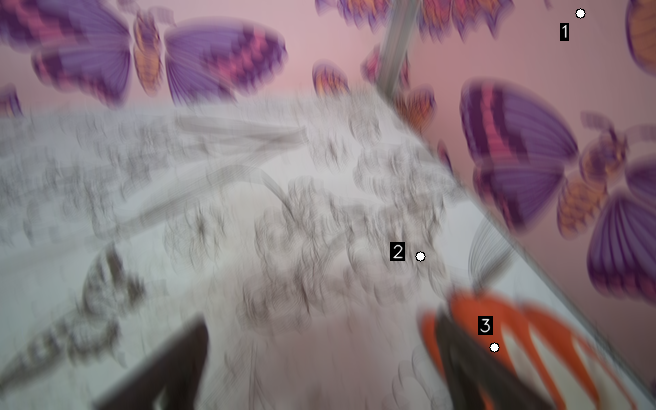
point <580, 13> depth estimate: 20 cm
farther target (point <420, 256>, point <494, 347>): point <420, 256>
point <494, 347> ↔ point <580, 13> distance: 27 cm
